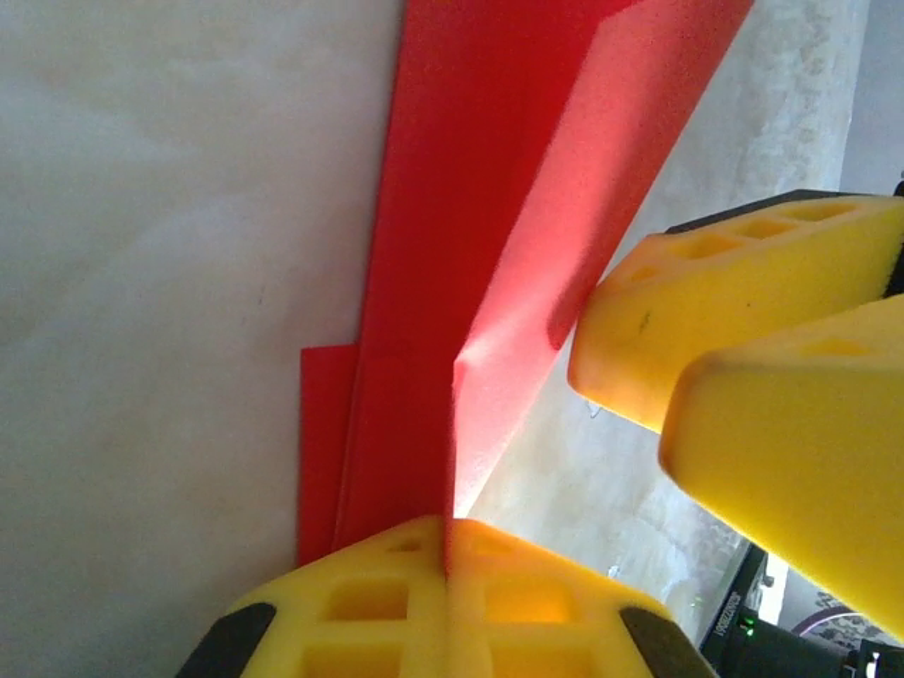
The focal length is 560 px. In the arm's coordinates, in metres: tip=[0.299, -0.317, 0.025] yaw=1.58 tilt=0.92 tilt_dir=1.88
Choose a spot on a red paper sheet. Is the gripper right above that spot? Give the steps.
Red paper sheet: at (480, 212)
Where the gripper would land: (404, 526)
Offset right in the image ≈ -0.004 m
Offset up in the image ≈ 0.055 m
Image right, in the arm's axes = (cos(yaw), sin(yaw)) = (cos(1.58), sin(1.58)) = (-0.009, 1.000)
Image up, in the arm's axes = (-sin(yaw), cos(yaw)) = (-1.000, -0.009)
Move = offset right × image right + offset up × image up = -0.004 × (-0.009, 1.000) + 0.055 × (-1.000, -0.009) = (-0.055, -0.004) m
New position = tip + move = (0.299, -0.317) + (-0.055, -0.004) = (0.244, -0.321) m
Length of the move = √((-0.055)² + (-0.004)²) = 0.055 m
Lined up (within 0.02 m)? 0.055 ≥ 0.02, so no
